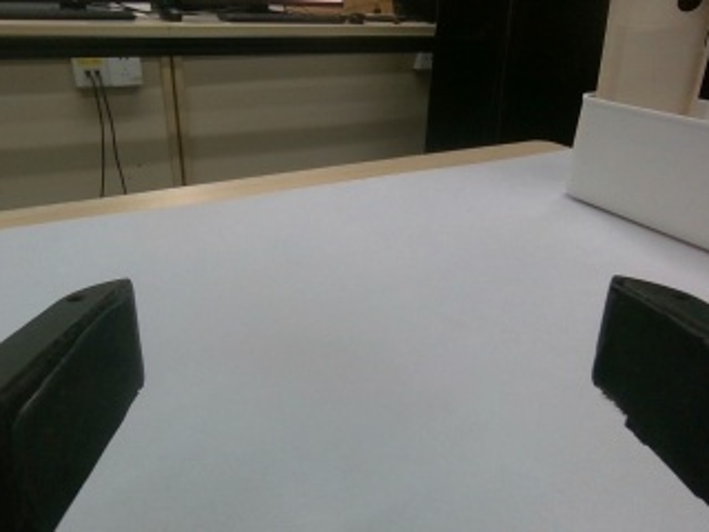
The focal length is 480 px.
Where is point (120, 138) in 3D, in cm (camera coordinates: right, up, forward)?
(-66.5, 36.3, 131.1)

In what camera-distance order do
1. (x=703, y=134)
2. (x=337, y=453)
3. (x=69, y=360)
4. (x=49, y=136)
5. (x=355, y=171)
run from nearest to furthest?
(x=69, y=360)
(x=337, y=453)
(x=703, y=134)
(x=355, y=171)
(x=49, y=136)

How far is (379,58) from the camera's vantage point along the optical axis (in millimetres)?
1689

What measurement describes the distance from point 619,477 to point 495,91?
1461mm

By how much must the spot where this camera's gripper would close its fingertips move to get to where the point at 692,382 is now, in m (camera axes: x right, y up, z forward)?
(0.049, -0.011, -0.038)

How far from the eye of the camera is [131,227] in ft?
1.163

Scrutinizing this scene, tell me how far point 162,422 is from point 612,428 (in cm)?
20.1

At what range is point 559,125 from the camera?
135.9 cm

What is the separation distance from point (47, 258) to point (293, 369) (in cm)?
19.7

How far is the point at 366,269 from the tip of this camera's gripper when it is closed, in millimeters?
219

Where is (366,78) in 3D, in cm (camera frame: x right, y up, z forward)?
(4.0, 66.0, 169.5)

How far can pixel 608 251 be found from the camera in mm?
386

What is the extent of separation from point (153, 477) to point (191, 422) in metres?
0.030

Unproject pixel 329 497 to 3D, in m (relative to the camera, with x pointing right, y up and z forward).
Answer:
(-0.010, -0.088, 0.181)

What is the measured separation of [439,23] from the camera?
1.321 meters

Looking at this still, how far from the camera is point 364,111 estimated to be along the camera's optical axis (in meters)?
1.750

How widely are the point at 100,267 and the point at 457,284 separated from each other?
236 mm

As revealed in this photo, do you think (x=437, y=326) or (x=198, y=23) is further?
(x=198, y=23)

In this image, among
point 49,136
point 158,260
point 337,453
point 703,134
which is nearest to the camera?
point 337,453

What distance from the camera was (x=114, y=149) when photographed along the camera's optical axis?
1.313m

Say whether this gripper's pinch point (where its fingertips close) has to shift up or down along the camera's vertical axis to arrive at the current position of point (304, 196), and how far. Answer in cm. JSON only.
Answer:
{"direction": "up", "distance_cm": 7.0}

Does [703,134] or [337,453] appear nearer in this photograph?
[337,453]

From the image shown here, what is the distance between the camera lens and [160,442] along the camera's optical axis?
0.636ft

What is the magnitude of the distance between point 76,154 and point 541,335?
1.355 metres

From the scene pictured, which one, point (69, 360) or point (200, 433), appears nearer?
point (69, 360)

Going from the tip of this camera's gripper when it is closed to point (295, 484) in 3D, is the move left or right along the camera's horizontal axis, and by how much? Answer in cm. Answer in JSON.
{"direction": "left", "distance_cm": 2.5}

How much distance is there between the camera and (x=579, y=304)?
315 millimetres
